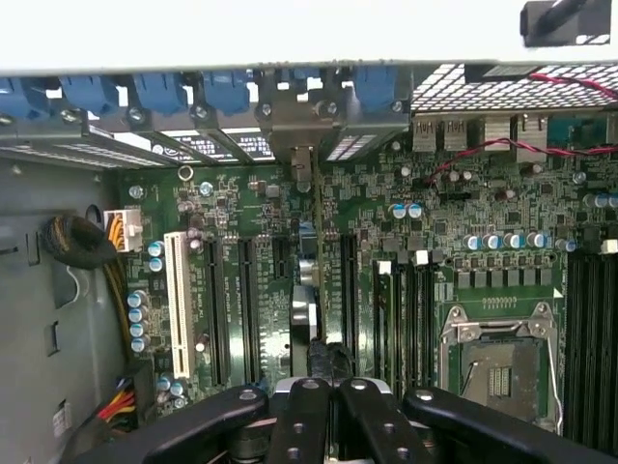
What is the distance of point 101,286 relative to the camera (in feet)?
0.714

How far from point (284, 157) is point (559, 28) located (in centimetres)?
13.8

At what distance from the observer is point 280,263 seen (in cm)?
22.9

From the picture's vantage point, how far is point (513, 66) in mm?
82

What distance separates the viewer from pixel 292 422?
0.084m

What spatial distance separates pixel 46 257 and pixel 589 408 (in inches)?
12.91

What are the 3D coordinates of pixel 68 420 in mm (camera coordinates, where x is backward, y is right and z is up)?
(-181, -116, -89)

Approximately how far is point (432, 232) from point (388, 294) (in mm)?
47

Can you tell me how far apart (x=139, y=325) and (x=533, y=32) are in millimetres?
229

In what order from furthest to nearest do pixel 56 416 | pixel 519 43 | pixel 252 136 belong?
1. pixel 56 416
2. pixel 252 136
3. pixel 519 43

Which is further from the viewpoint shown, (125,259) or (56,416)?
(125,259)

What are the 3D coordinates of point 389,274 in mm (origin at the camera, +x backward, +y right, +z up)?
(-214, 46, -21)

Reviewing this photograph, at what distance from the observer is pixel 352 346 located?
236 millimetres

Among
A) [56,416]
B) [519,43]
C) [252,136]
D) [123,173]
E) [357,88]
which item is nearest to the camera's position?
[519,43]

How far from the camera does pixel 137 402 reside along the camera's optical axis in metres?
0.213

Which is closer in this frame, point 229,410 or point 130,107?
point 229,410

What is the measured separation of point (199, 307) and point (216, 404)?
14.5 cm

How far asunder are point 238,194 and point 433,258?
12.0 cm

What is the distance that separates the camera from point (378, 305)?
0.235 metres

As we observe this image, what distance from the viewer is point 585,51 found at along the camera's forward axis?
80 mm

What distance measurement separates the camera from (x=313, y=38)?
0.252ft

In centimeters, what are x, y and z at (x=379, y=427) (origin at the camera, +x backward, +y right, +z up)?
(-8.3, 1.6, -4.2)
